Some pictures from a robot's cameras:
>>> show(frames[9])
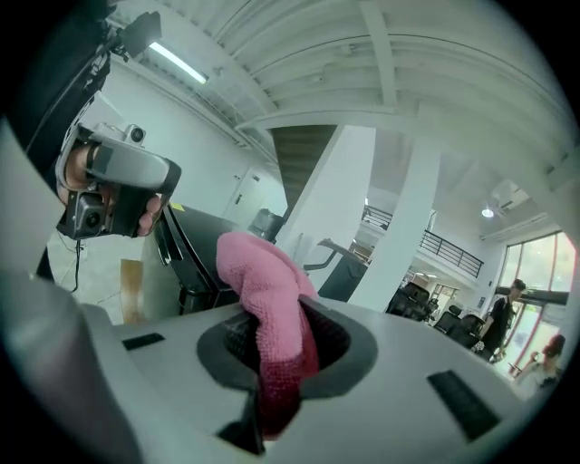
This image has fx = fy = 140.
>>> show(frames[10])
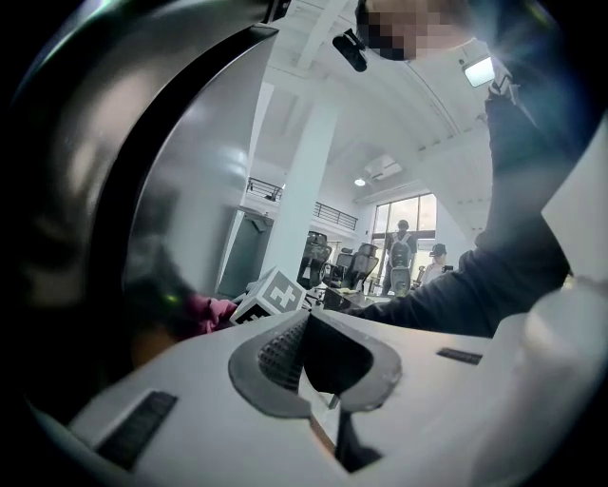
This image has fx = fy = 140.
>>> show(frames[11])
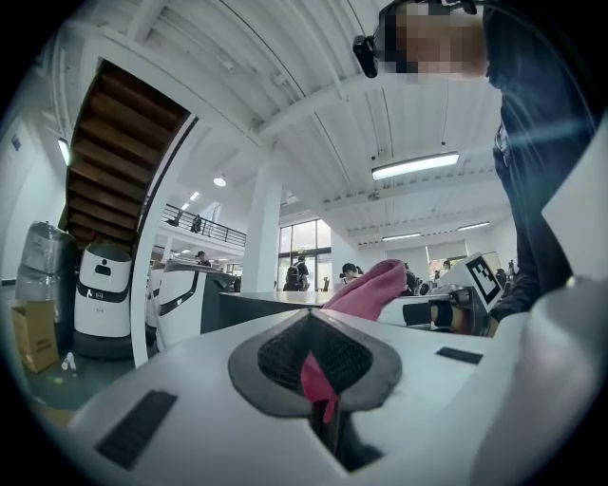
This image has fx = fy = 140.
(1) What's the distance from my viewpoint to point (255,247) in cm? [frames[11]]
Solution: 126 centimetres
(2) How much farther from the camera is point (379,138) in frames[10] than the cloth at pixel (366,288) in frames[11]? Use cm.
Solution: 128 centimetres
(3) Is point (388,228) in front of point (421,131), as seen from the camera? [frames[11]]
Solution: no
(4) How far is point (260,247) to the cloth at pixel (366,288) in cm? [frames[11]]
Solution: 119 centimetres
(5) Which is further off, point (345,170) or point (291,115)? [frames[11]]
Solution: point (345,170)
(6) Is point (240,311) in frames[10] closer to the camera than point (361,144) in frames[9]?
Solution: yes
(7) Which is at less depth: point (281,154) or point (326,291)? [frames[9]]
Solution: point (326,291)
